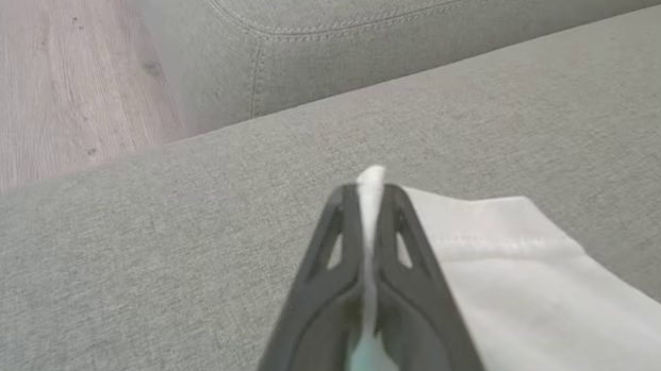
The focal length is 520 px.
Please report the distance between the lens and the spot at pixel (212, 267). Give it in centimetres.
22.1

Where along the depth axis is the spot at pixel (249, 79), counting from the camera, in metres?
0.417

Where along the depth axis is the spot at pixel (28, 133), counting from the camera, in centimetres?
79.2

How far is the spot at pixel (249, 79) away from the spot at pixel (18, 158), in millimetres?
514

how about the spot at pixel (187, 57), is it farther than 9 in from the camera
Yes

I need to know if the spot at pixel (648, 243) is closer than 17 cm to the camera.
No

